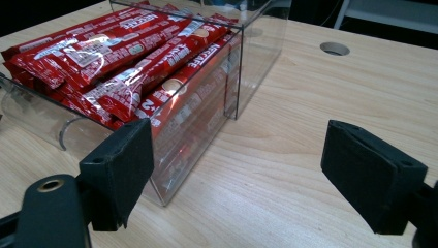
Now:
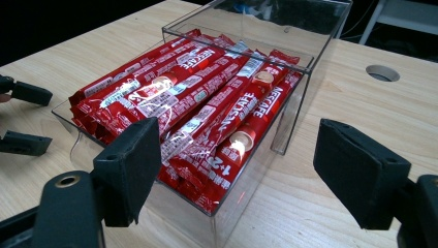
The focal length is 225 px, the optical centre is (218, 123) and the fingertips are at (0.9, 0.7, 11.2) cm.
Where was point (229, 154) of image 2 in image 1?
[160, 97]
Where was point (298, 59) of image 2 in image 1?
[236, 20]
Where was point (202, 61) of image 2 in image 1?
[144, 23]
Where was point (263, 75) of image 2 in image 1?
[199, 31]
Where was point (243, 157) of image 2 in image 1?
[176, 101]
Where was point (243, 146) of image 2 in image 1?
[174, 90]
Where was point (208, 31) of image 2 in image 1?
[157, 2]
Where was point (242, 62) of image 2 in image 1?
[183, 25]
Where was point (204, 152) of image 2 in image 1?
[129, 89]
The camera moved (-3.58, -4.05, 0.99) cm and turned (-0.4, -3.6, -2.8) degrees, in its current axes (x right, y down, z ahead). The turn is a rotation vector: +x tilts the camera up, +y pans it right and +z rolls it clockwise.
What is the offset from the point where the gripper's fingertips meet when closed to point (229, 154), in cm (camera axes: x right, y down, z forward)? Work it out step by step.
Match in image 1: (160, 97)
Lens distortion: small
With the camera's turn undone = (160, 97) rotated by (0.4, 3.6, 2.8) degrees = (176, 93)
Parallax in y = 93 − 154 = -61 px
Pixels from centre = 93 − 123 = -30 px
Depth = (focal length × move down − pixels from centre × move ahead) ÷ parallax = (225 × (-4.05) − (-30) × 0.99) ÷ (-61) = (-911.25 − (-29.7)) ÷ (-61) = -881.55 ÷ (-61) = 14.5 cm
Right of the camera = (x − centre x) × depth ÷ focal length = (229 − 218) × 14.5 ÷ 225 = 0.7 cm
Down from the camera = (y − centre y) × depth ÷ focal length = (154 − 123) × 14.5 ÷ 225 = 2.0 cm
Offset = (right, down, depth) − fingertips = (0.7, 2.0, 14.5) − (0.9, 0.7, 11.2) = (-0.2, 1.3, 3.3) cm
Between the fingers? no
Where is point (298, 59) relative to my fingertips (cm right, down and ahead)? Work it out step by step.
Match in image 1: (236, 20)
Lens distortion: small
With the camera's turn undone = (236, 20) rotated by (0.4, 3.6, 2.8) degrees = (256, 19)
Parallax in x = 256 − 298 = -42 px
Pixels from centre = 256 − 218 = 38 px
Depth = (focal length × move right − pixels from centre × move ahead) ÷ parallax = (225 × (-3.58) − 38 × 0.99) ÷ (-42) = (-805.5 − 37.62) ÷ (-42) = -843.12 ÷ (-42) = 20.1 cm
Right of the camera = (x − centre x) × depth ÷ focal length = (298 − 218) × 20.1 ÷ 225 = 7.1 cm
Down from the camera = (y − centre y) × depth ÷ focal length = (59 − 123) × 20.1 ÷ 225 = -5.7 cm
Offset = (right, down, depth) − fingertips = (7.1, -5.7, 20.1) − (0.9, 0.7, 11.2) = (6.2, -6.4, 8.9) cm
Between the fingers? no
